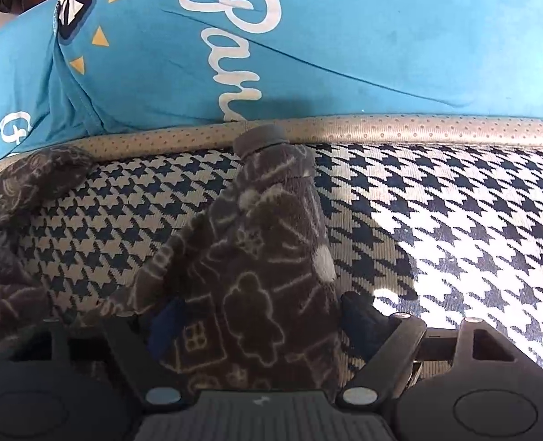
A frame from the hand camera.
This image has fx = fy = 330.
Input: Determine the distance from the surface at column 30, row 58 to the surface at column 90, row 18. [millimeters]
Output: 94 mm
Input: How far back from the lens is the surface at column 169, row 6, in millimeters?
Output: 229 mm
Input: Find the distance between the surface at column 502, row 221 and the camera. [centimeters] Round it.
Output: 18 cm
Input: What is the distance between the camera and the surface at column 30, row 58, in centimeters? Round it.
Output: 26 cm
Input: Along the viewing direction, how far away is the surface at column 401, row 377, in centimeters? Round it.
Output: 6 cm
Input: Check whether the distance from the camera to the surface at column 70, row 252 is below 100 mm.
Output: no
